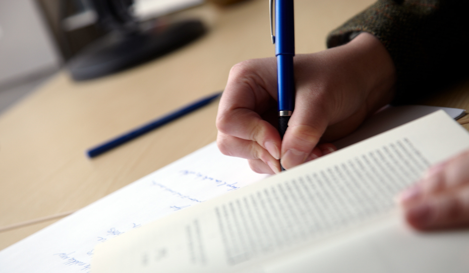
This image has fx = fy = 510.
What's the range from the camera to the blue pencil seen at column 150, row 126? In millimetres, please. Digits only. 403
